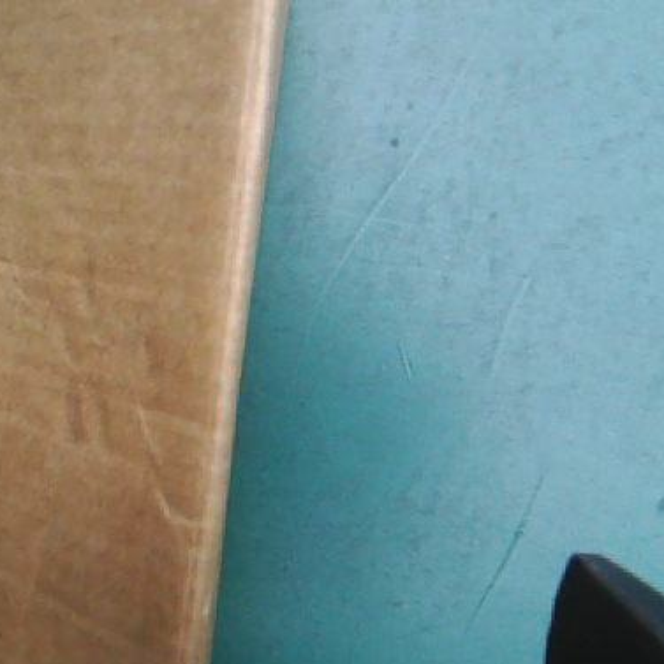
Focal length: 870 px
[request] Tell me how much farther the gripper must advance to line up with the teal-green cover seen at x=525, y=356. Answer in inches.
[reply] 4.3
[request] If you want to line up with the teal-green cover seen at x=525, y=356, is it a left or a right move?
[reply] right
